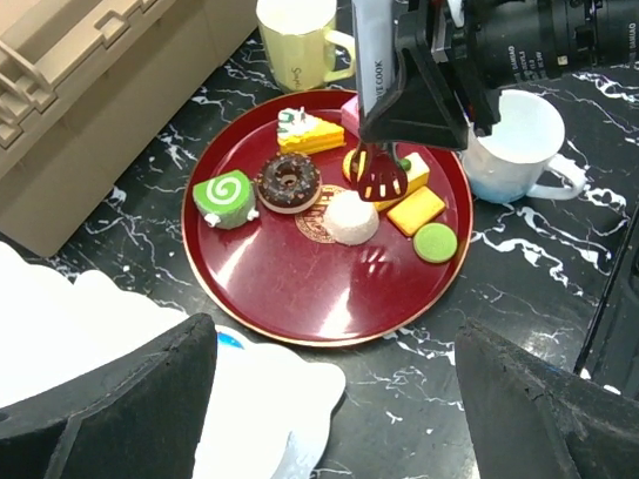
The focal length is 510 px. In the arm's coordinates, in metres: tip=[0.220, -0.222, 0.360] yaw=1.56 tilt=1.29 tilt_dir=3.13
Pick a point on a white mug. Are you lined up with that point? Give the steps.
White mug: pixel (508, 157)
Where the gripper would land, going straight down: (333, 434)
Offset right in the image ≈ 0.162 m
Offset up in the image ≈ 0.240 m
Image right, in the arm's axes = (cos(yaw), sin(yaw)) = (cos(1.56), sin(1.56)) = (0.011, 1.000)
Image up, in the arm's axes = (-sin(yaw), cos(yaw)) = (-1.000, 0.011)
Move = offset right × image right + offset up × image up = 0.162 × (0.011, 1.000) + 0.240 × (-1.000, 0.011) = (-0.238, 0.165) m
Target = tip + move = (0.220, -0.222) + (-0.238, 0.165) = (-0.018, -0.057) m
Length of the move = √((-0.238)² + 0.165²) = 0.290 m
Lined up (within 0.02 m)? 0.290 ≥ 0.02, so no
